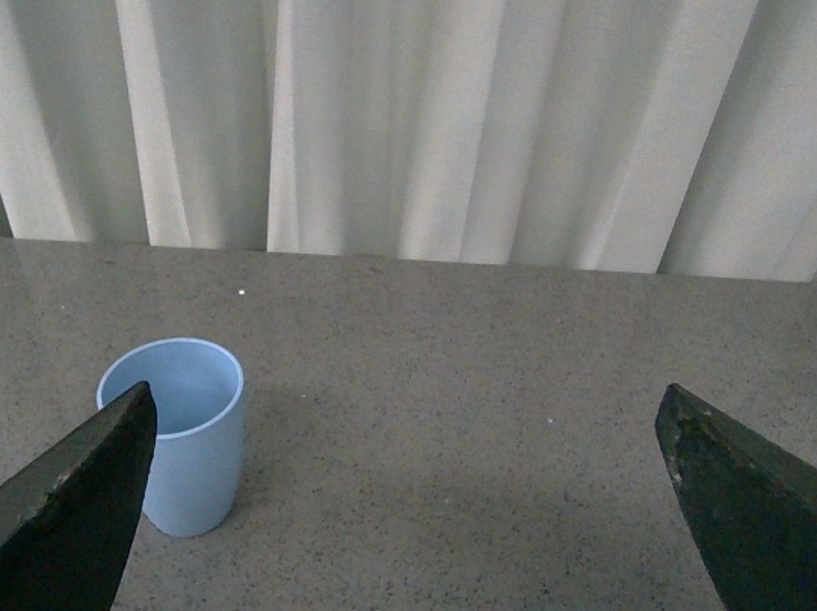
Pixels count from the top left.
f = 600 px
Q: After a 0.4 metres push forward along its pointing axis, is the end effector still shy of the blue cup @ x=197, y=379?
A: No.
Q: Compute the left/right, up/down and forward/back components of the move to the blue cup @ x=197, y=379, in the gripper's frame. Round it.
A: 0.10 metres left, 0.18 metres down, 0.22 metres forward.
